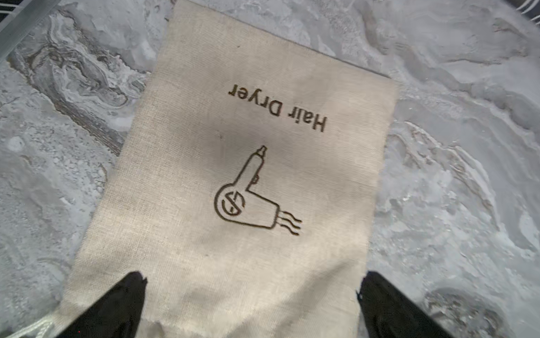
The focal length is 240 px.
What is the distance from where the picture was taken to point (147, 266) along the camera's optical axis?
0.561 ft

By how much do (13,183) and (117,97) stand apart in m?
0.09

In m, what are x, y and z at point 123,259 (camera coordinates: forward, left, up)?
(0.167, 0.107, -0.061)

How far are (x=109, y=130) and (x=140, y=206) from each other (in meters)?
0.06

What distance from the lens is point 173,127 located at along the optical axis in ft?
0.61

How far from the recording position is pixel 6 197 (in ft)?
0.51

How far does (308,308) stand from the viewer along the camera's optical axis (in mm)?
193

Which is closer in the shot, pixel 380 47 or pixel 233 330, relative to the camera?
pixel 233 330

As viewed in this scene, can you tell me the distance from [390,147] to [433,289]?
12.1cm

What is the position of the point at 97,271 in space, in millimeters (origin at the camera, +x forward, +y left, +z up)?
(163, 123, -68)

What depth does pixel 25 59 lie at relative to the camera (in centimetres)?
16.9

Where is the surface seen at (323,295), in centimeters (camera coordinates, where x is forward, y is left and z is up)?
(19.8, -4.2, -9.4)

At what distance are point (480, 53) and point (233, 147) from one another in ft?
0.97

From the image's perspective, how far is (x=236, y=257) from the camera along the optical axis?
186 mm

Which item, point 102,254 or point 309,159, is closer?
point 102,254

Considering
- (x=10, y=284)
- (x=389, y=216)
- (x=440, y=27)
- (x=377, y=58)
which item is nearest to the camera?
(x=10, y=284)

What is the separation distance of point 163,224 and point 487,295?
0.29m

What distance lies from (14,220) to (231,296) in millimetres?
162

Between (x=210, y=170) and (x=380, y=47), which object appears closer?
(x=210, y=170)

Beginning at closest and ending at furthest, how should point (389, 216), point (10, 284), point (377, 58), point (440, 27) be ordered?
1. point (10, 284)
2. point (389, 216)
3. point (377, 58)
4. point (440, 27)

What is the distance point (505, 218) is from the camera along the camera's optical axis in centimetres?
24.9

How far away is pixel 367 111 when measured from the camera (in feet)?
0.76

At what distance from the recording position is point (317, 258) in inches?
7.87
